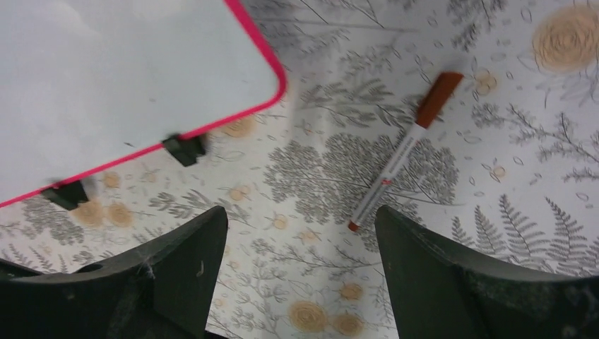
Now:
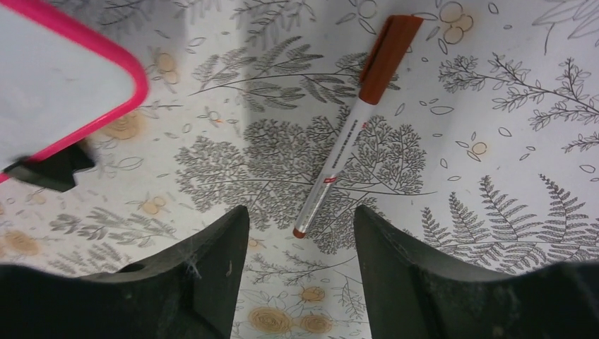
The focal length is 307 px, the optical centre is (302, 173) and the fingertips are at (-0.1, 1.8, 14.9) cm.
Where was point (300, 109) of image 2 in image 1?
[371, 128]
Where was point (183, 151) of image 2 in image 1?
[276, 150]
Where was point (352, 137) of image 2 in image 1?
[408, 150]
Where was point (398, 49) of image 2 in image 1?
[445, 94]
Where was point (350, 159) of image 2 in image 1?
[401, 170]
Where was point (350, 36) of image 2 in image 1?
[413, 83]
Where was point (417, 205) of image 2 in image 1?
[449, 214]
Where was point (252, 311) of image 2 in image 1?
[294, 304]
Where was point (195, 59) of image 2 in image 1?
[305, 86]
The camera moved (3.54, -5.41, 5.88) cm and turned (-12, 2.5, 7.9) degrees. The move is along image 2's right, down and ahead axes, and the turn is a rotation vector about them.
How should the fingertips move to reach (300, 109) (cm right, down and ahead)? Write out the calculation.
In image 1: (371, 128)
Lens distortion: small
Corrected for the turn = (371, 128) rotated by (12, -2.5, -7.9) degrees = (349, 51)
Shift in y = 51 - 109 = -58 px
Pixels from centre = 51 - 173 = -122 px
Depth = (focal length × move down - pixels from centre × move ahead) / shift = (307 × (-5.41) - (-122) × 5.88) / (-58) = (-1660.87 - (-717.36)) / (-58) = -943.51 / (-58) = 16.3 cm
Right of the camera = (x - centre x) × depth / focal length = (300 - 302) × 16.3 / 307 = -0.1 cm
Down from the camera = (y - centre y) × depth / focal length = (109 - 173) × 16.3 / 307 = -3.4 cm
Offset = (right, down, depth) - fingertips = (-0.1, -3.4, 16.3) - (-0.1, 1.8, 14.9) = (0.0, -5.2, 1.4) cm
Between the fingers? no
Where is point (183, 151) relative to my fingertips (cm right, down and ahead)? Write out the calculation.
In image 1: (276, 150)
Lens distortion: small
Corrected for the turn = (276, 150) rotated by (12, -2.5, -7.9) degrees = (254, 88)
Shift in x = 254 - 183 = 71 px
Pixels from centre = 254 - 302 = -48 px
Depth = (focal length × move right - pixels from centre × move ahead) / shift = (307 × 3.54 - (-48) × 5.88) / 71 = (1086.78 - (-282.24)) / 71 = 1369.02 / 71 = 19.3 cm
Right of the camera = (x - centre x) × depth / focal length = (183 - 302) × 19.3 / 307 = -7.5 cm
Down from the camera = (y - centre y) × depth / focal length = (151 - 173) × 19.3 / 307 = -1.4 cm
Offset = (right, down, depth) - fingertips = (-7.5, -1.4, 19.3) - (-0.1, 1.8, 14.9) = (-7.4, -3.2, 4.4) cm
Between the fingers? no
